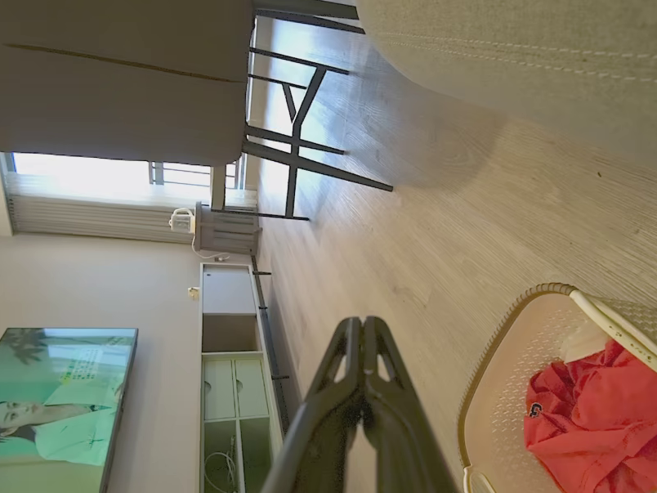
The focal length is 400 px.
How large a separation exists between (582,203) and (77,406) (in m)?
2.624

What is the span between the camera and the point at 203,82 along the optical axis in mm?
901

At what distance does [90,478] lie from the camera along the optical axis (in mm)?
1921

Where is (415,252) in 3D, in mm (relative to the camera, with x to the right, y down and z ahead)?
(216, 13, 980)

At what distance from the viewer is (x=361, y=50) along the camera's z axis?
141.4cm

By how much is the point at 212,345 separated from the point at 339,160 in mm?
1583

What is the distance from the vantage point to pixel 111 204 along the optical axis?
12.029ft

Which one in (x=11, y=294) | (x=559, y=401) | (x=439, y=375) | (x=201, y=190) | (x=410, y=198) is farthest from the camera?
(x=201, y=190)

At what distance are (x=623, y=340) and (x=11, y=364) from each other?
10.124 ft

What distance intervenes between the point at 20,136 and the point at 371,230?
2.858 feet

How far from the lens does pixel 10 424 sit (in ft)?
6.932

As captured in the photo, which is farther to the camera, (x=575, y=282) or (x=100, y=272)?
(x=100, y=272)

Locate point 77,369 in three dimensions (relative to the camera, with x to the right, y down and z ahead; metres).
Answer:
(-1.505, 0.743, 2.478)

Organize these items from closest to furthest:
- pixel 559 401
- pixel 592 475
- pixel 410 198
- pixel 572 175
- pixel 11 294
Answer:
pixel 592 475 < pixel 559 401 < pixel 572 175 < pixel 410 198 < pixel 11 294

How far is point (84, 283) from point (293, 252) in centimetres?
198.6

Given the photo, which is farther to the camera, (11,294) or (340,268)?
(11,294)

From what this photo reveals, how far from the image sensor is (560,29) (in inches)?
7.46

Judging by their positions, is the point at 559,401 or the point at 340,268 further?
the point at 340,268

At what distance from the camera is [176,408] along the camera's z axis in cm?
240.9

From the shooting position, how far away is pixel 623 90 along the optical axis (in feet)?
0.575

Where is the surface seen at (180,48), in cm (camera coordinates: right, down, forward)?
(-30.1, -40.4, 85.2)

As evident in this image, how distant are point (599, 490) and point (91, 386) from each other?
104.54 inches

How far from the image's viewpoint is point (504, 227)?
67.7cm
